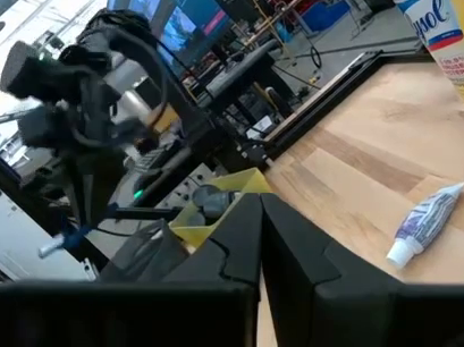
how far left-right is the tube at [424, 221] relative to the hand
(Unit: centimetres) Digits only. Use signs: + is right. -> +16.7
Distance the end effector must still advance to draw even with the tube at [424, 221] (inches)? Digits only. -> 7.3
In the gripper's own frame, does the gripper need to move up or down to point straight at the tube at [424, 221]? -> down
